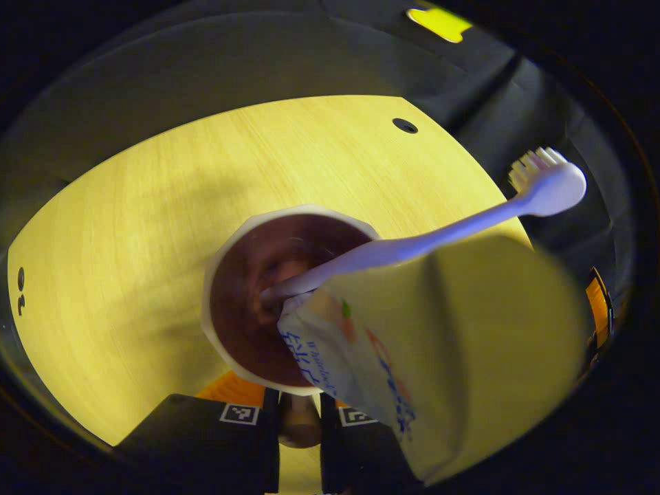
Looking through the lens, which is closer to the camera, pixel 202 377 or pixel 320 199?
pixel 202 377

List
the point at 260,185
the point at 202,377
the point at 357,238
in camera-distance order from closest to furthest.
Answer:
1. the point at 357,238
2. the point at 202,377
3. the point at 260,185

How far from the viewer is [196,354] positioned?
0.519ft

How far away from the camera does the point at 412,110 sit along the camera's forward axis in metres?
0.41

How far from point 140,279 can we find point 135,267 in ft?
0.06

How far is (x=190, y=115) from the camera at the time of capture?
228 millimetres

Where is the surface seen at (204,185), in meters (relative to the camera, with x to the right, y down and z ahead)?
(-0.147, -0.086, 0.221)

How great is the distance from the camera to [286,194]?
9.49 inches

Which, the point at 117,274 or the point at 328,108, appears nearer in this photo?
the point at 117,274

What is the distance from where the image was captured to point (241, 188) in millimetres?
231

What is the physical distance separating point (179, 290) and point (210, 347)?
0.07 metres

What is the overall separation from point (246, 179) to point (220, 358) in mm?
224

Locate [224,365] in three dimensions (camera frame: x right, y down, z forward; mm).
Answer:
(-96, 127, 162)

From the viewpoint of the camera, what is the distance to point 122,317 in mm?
144

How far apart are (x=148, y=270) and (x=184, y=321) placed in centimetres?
7.5

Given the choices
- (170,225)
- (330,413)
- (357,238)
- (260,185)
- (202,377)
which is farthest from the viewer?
(260,185)

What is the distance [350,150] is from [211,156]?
0.641 feet

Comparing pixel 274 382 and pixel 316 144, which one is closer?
pixel 274 382

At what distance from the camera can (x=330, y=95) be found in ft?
1.12

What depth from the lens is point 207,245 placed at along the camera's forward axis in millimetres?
199

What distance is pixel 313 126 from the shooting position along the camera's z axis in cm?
29.8

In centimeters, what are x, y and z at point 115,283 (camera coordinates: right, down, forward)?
(-23.7, 4.6, 15.5)

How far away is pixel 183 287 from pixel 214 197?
118 millimetres
